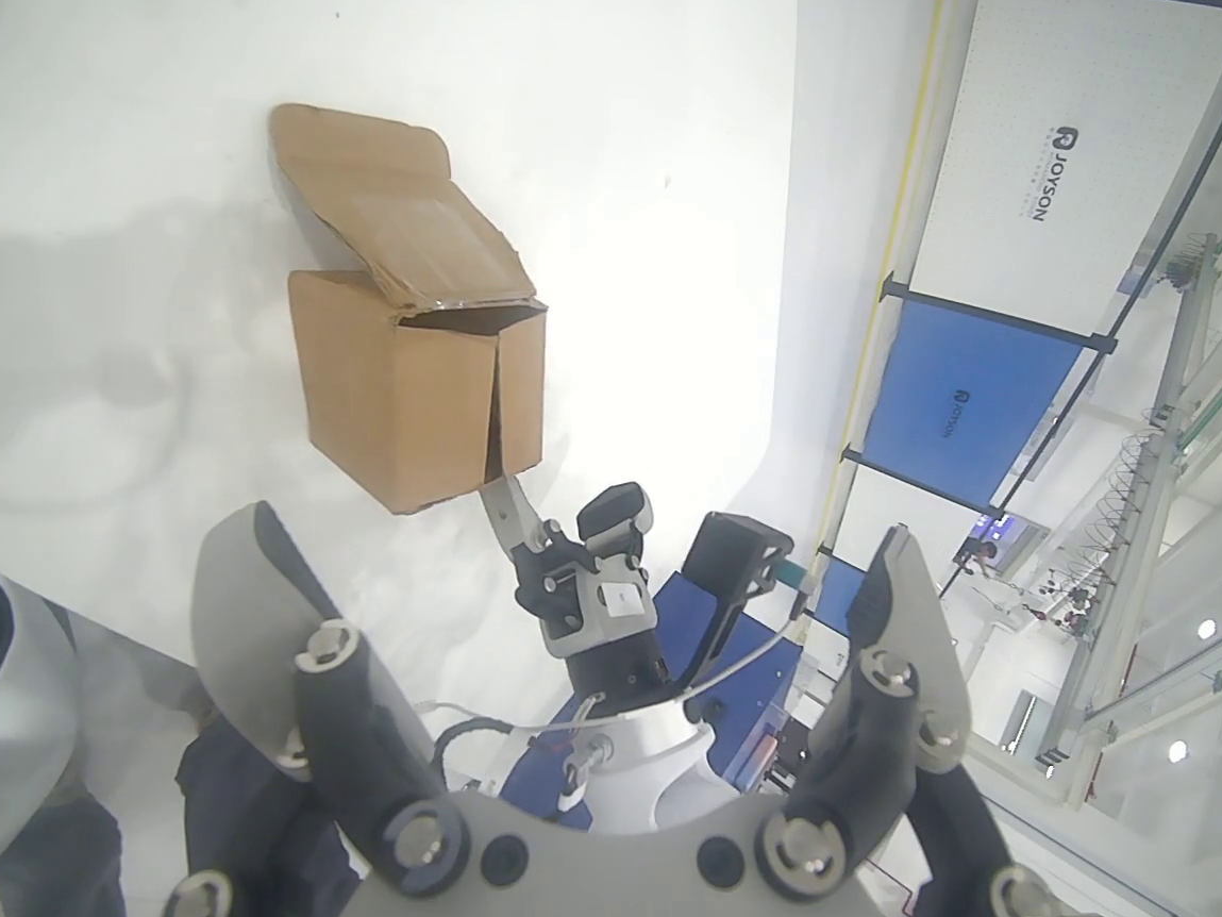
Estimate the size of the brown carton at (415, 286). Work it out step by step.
Real span ≈ 16.0 cm
Edge pixels: (397, 122), (440, 499)
Span in the image = sqrt((440 - 397)^2 + (499 - 122)^2) = 379 px
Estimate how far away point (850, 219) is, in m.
2.230
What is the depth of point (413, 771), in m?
0.071
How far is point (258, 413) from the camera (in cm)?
22.5
